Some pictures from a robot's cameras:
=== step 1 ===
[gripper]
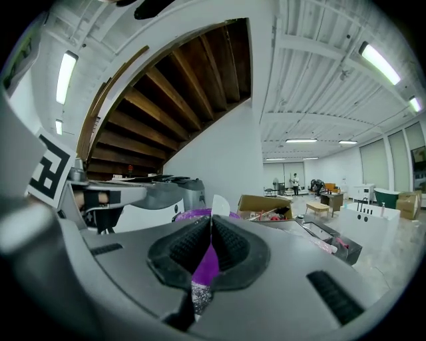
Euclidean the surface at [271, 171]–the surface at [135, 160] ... 5.0 meters
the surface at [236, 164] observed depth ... 1.6 meters
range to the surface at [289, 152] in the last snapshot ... 3.7 meters
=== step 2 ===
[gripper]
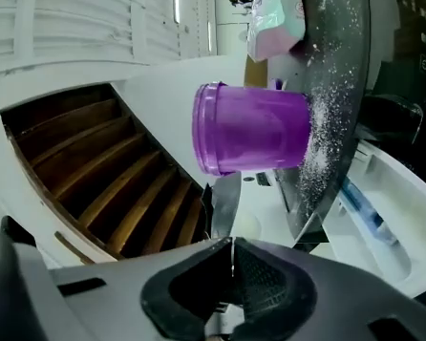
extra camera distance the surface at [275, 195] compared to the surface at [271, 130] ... 0.3 meters
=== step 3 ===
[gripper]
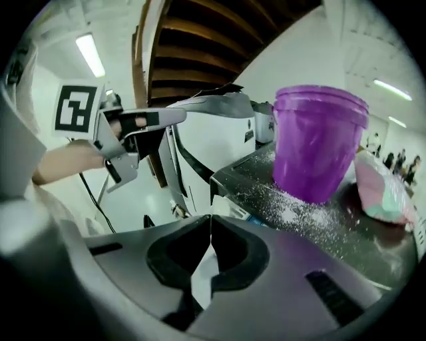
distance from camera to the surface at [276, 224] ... 0.1 meters
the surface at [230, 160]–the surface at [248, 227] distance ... 0.4 meters
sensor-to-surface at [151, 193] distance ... 1.4 meters
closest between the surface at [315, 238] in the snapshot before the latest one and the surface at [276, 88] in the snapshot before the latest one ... The surface at [315, 238] in the snapshot before the latest one
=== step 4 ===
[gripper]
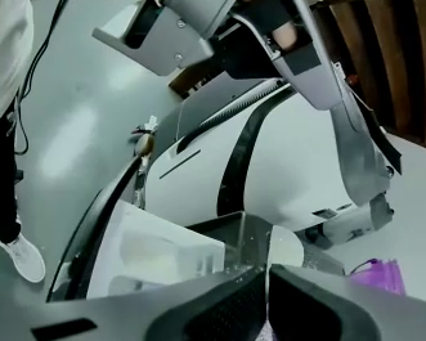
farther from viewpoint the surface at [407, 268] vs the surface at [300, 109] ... The surface at [407, 268]
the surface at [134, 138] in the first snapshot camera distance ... 1.1 meters
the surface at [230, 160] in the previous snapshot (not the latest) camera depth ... 0.5 meters
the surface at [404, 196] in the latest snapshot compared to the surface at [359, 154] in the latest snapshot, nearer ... The surface at [359, 154] in the latest snapshot
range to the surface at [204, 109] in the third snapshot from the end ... 0.2 meters
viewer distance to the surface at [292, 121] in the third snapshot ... 0.1 meters
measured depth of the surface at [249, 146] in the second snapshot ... 0.2 meters
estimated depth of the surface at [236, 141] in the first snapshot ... 1.6 meters
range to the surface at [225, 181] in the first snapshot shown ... 1.6 meters
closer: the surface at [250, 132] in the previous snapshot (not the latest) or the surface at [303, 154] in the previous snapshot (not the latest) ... The surface at [303, 154] in the previous snapshot (not the latest)
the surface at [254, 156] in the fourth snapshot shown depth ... 0.5 meters
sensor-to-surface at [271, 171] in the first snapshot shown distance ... 4.3 meters
